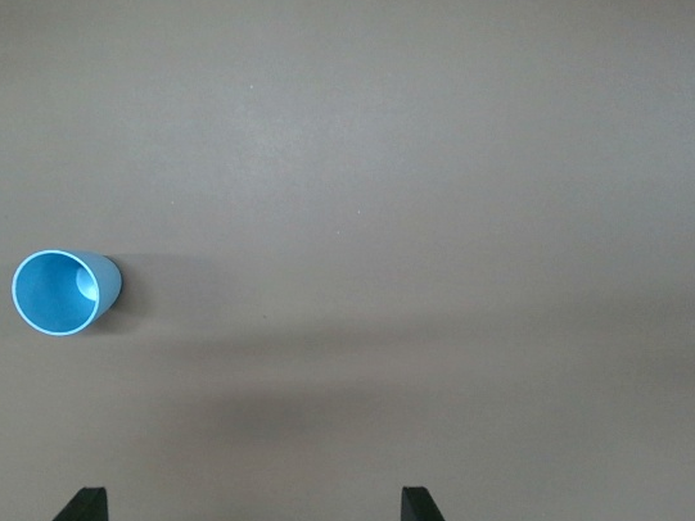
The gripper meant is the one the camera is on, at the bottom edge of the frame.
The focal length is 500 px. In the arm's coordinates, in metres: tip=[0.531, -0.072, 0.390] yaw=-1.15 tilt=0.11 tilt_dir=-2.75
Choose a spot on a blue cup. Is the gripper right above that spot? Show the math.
Blue cup: pixel (66, 290)
Going straight down, the gripper lands at: (279, 293)
Error right in the picture: about -0.225 m
Error up in the picture: about 0.012 m
Picture right, in the arm's axes = (cos(yaw), sin(yaw)) = (cos(-1.15), sin(-1.15)) = (0.408, -0.913)
Picture up, in the arm's axes = (-sin(yaw), cos(yaw)) = (0.913, 0.408)
Move = error right * picture right + error up * picture up = -0.225 * (0.408, -0.913) + 0.012 * (0.913, 0.408) = (-0.081, 0.210) m
Target = tip + move = (0.531, -0.072) + (-0.081, 0.210) = (0.450, 0.138) m
Length of the move = sqrt((-0.081)^2 + 0.210^2) = 0.225 m
Lined up (within 0.02 m)? 0.225 >= 0.02, so no
